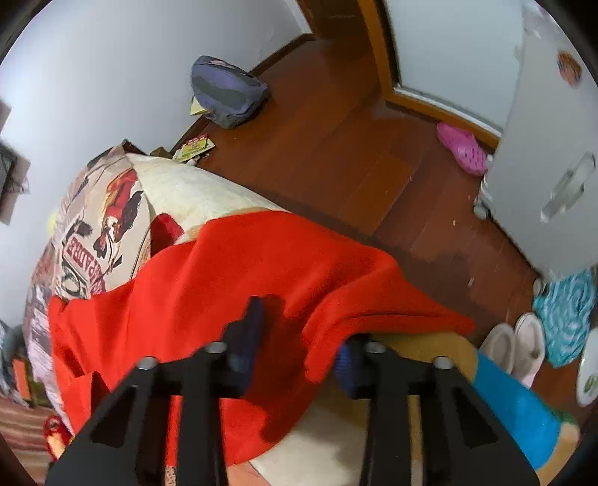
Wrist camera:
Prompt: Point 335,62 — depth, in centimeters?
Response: 100.6 centimeters.

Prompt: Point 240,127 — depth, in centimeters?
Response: 106.1 centimeters.

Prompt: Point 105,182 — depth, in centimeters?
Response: 36.3 centimeters.

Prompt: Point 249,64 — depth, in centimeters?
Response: 115.6 centimeters.

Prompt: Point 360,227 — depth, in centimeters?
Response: 66.1 centimeters.

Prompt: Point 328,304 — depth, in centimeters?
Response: 9.7 centimeters.

